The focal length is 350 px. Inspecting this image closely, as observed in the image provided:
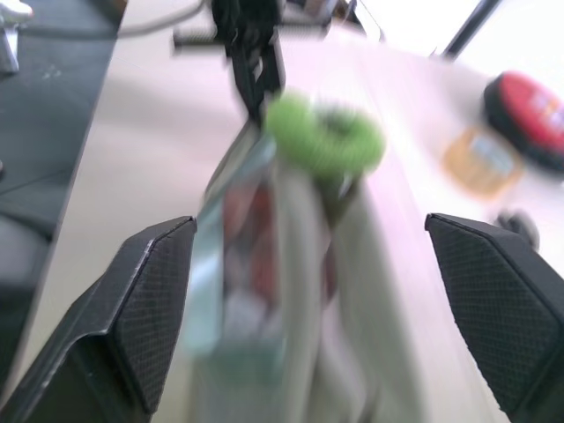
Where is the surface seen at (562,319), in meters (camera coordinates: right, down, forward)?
(0.047, 0.018, 0.056)

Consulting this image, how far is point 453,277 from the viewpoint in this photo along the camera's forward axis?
3.46 inches

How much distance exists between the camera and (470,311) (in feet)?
0.261

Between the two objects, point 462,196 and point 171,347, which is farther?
point 462,196

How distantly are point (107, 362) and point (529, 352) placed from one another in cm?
7.3

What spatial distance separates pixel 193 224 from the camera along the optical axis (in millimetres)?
102

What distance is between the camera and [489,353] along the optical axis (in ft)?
0.237

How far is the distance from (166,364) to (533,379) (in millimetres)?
70

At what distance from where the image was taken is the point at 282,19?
0.262 meters

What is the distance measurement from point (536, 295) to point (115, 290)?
0.243 feet

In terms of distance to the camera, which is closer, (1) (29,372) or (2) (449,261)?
(1) (29,372)

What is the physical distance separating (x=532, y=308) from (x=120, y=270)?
7.5 centimetres

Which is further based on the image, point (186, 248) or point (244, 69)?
point (244, 69)

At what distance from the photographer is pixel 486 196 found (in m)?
0.486

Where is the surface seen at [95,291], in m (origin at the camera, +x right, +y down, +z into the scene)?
(-0.032, 0.014, 0.062)

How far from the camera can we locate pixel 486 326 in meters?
0.073

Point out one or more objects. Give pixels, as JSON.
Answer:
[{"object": "green plush keychain", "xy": [326, 141]}]

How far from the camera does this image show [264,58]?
10.48 inches
